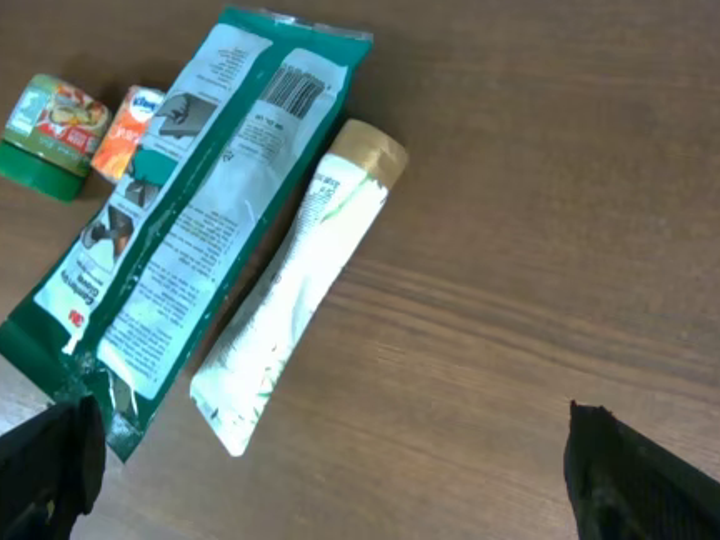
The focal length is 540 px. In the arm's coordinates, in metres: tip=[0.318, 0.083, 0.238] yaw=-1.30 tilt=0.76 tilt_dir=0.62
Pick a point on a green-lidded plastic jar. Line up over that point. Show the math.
Green-lidded plastic jar: pixel (55, 124)
Where the gripper would land: (449, 405)
Offset right in the picture ~ -0.268 m
Offset up in the picture ~ 0.198 m
Picture right, in the arm's axes = (cos(yaw), sin(yaw)) = (cos(-1.30), sin(-1.30)) = (0.267, -0.964)
Picture up, in the arm's axes = (-sin(yaw), cos(yaw)) = (0.964, 0.267)
Move = offset right * picture right + offset up * picture up = -0.268 * (0.267, -0.964) + 0.198 * (0.964, 0.267) = (0.119, 0.311) m
Goal = tip + move = (0.318, 0.083) + (0.119, 0.311) = (0.437, 0.394) m
Distance to move = sqrt(0.119**2 + 0.311**2) = 0.333 m
Lined up already (within 0.02 m)? 0.333 >= 0.02, so no
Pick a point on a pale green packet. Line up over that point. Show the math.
Pale green packet: pixel (100, 334)
Where the gripper would land: (449, 405)
Offset right in the picture ~ -0.206 m
Offset up in the picture ~ 0.042 m
Picture right, in the arm's axes = (cos(yaw), sin(yaw)) = (cos(-1.30), sin(-1.30)) = (0.267, -0.964)
Picture up, in the arm's axes = (-sin(yaw), cos(yaw)) = (0.964, 0.267)
Move = offset right * picture right + offset up * picture up = -0.206 * (0.267, -0.964) + 0.042 * (0.964, 0.267) = (-0.015, 0.210) m
Goal = tip + move = (0.318, 0.083) + (-0.015, 0.210) = (0.303, 0.293) m
Distance to move = sqrt((-0.015)**2 + 0.210**2) = 0.211 m
Lined up already (within 0.02 m)? 0.211 >= 0.02, so no
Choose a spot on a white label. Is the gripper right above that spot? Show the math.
White label: pixel (145, 339)
Where the gripper would land: (449, 405)
Offset right in the picture ~ -0.172 m
Offset up in the picture ~ 0.038 m
Picture right, in the arm's axes = (cos(yaw), sin(yaw)) = (cos(-1.30), sin(-1.30)) = (0.267, -0.964)
Picture up, in the arm's axes = (-sin(yaw), cos(yaw)) = (0.964, 0.267)
Move = offset right * picture right + offset up * picture up = -0.172 * (0.267, -0.964) + 0.038 * (0.964, 0.267) = (-0.009, 0.176) m
Goal = tip + move = (0.318, 0.083) + (-0.009, 0.176) = (0.309, 0.259) m
Distance to move = sqrt((-0.009)**2 + 0.176**2) = 0.176 m
Lined up (within 0.02 m)? 0.176 >= 0.02, so no
